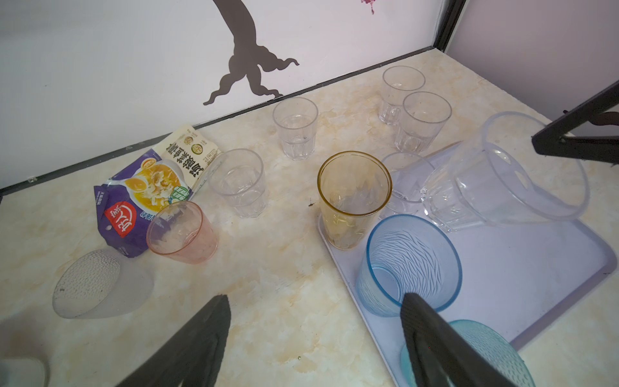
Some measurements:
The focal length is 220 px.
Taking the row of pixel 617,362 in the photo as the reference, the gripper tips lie above it.
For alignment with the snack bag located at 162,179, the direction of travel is left.
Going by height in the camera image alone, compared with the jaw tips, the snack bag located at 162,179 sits higher.
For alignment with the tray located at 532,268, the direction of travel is right.
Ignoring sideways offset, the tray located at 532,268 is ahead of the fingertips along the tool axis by 16.7 cm.
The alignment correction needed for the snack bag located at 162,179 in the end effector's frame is 28.2 cm to the left and 8.9 cm down.
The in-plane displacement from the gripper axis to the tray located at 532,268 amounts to 32.4 cm to the right and 15.9 cm down.
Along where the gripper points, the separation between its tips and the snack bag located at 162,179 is 31.2 cm.
